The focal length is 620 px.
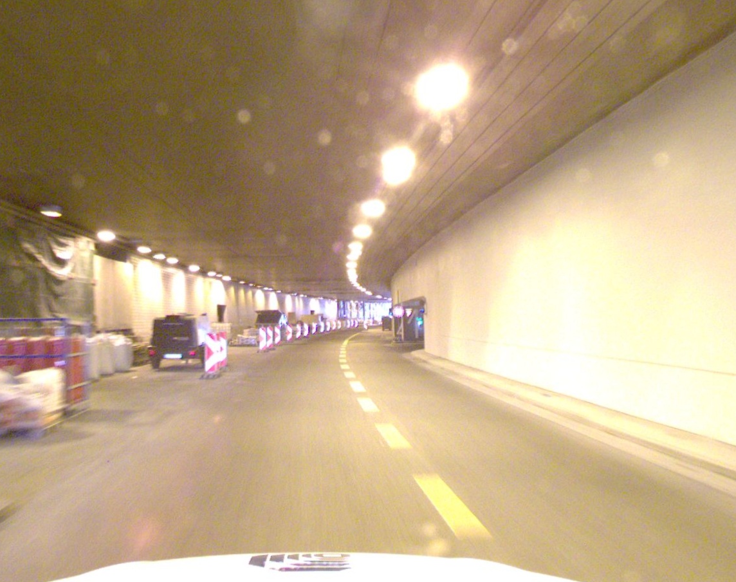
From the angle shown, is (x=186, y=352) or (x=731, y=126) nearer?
(x=731, y=126)

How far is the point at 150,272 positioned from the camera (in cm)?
2653

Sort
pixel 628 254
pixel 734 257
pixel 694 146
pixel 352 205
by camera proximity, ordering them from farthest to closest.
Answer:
pixel 352 205
pixel 628 254
pixel 694 146
pixel 734 257

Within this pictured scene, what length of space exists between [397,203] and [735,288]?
29.2 ft

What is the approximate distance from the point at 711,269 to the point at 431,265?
54.9 feet

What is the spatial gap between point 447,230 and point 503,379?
7.76 meters

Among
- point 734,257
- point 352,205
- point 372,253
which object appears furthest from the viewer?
point 372,253

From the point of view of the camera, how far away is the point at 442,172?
13013 mm

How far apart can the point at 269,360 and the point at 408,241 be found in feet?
23.1

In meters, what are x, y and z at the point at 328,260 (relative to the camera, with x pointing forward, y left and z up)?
(31.60, 2.21, 1.51)

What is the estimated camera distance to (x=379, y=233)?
21896mm

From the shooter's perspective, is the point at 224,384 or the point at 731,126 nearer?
the point at 731,126

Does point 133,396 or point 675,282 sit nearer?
point 675,282

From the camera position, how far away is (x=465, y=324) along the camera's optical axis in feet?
60.9

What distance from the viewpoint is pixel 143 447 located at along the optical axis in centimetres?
726

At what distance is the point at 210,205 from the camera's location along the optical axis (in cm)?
1558

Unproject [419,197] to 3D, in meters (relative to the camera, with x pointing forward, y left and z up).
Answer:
(15.53, -1.12, 2.22)

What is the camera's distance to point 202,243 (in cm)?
2313

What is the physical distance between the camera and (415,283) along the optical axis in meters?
29.1

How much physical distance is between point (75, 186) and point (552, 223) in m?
9.76

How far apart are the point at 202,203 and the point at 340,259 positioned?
16671 millimetres

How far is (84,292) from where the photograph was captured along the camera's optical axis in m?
19.0

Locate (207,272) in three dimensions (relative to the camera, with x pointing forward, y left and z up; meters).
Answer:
(37.07, 9.95, 1.15)
